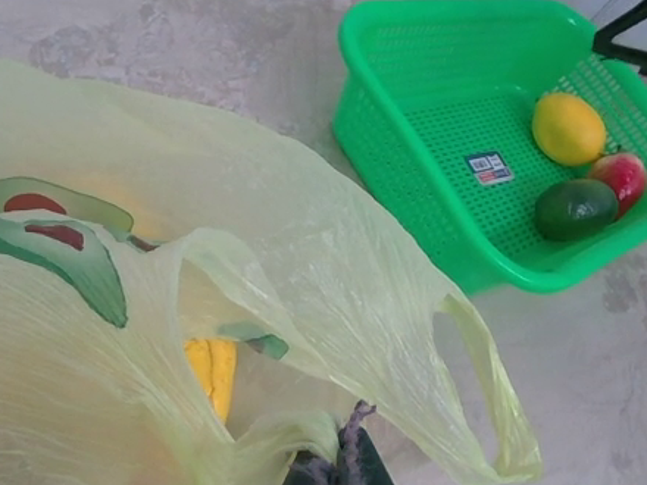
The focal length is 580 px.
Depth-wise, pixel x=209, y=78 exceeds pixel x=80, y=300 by three hundred nineteen millimetres.
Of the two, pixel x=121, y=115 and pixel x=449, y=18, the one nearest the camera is pixel x=121, y=115.
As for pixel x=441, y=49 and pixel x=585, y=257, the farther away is pixel x=441, y=49.
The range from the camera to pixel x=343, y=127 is four hundred seventy millimetres.
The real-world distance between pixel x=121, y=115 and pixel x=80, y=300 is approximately one hundred sixty-five millimetres.
